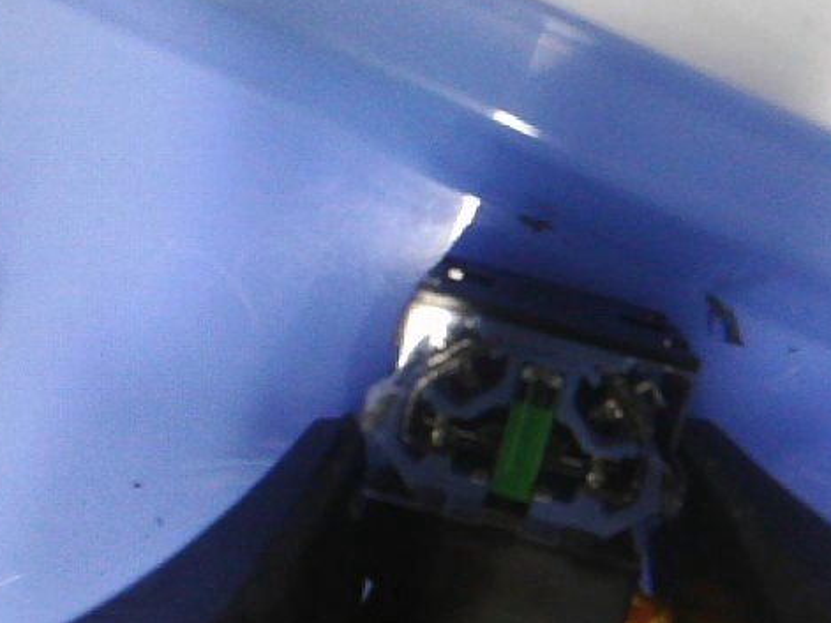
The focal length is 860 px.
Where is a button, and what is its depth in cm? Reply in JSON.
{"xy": [528, 426], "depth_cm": 10.2}
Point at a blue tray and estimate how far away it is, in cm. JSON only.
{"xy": [210, 249], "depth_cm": 13.1}
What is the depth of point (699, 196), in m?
0.097
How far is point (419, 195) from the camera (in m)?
0.127
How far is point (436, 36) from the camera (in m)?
0.096
